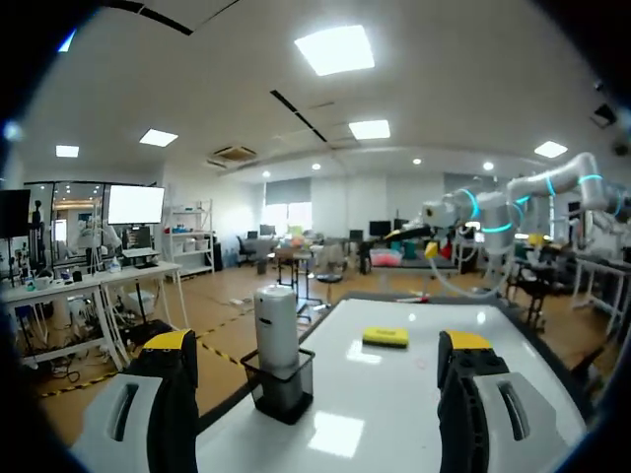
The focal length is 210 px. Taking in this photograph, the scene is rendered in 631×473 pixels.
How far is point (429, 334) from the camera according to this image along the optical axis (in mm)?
450

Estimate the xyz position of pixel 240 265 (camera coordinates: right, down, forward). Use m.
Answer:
(-2.281, 0.615, 5.605)

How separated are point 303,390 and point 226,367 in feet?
4.92

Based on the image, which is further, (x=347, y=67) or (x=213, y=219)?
(x=213, y=219)

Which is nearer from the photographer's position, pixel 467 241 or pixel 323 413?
pixel 323 413

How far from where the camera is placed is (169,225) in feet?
11.90

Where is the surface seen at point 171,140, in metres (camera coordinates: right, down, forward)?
(-2.546, -1.765, 2.554)

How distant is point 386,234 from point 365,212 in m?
0.82

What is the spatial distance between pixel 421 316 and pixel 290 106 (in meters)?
2.73

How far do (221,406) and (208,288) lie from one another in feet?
12.00

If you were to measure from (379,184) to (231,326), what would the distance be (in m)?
4.51

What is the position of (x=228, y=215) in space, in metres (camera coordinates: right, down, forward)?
(-2.530, -0.785, 5.307)

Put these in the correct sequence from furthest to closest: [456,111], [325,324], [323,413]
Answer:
[456,111], [325,324], [323,413]

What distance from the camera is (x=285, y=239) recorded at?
2.41 meters

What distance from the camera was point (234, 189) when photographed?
17.870 ft

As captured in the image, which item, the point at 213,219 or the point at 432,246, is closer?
the point at 432,246

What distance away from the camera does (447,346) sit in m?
0.08

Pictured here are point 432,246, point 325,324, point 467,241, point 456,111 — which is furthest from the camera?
point 467,241

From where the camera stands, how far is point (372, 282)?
385.6 cm

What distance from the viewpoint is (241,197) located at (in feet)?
18.66

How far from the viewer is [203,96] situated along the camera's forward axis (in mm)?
1709

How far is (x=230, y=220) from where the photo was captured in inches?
211.72

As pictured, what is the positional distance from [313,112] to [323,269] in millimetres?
2760
